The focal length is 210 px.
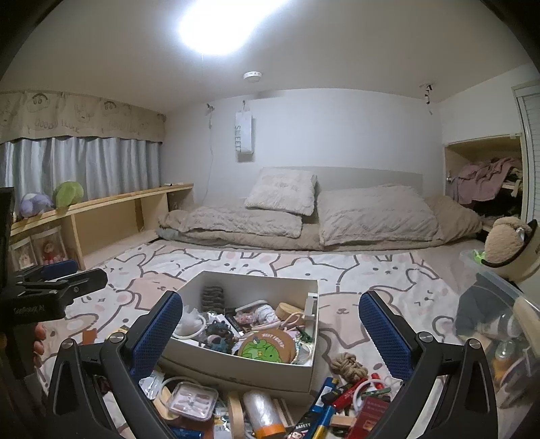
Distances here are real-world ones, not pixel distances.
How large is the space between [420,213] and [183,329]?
1.146 meters

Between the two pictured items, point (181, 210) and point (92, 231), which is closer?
point (92, 231)

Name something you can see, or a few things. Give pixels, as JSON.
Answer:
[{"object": "rope knot", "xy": [348, 366]}, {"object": "plastic-wrap roll", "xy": [263, 417]}]

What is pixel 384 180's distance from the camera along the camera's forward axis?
48.67 inches

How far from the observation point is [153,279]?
695 millimetres

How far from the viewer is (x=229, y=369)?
0.848 ft

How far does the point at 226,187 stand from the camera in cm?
146.9

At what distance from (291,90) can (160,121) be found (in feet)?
3.484

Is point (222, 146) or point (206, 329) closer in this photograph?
point (206, 329)

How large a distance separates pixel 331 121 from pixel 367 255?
91.1 centimetres

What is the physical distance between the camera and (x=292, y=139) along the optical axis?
1.290 m

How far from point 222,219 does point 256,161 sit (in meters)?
0.535

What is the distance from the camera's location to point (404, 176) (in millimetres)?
1202

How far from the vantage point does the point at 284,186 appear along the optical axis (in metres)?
1.171

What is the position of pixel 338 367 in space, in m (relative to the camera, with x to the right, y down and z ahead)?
(0.121, 0.249, 0.312)

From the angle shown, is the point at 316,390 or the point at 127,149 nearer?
the point at 316,390

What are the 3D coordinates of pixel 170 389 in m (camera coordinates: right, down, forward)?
(-0.179, 0.276, 0.256)

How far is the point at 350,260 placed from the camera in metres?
0.817
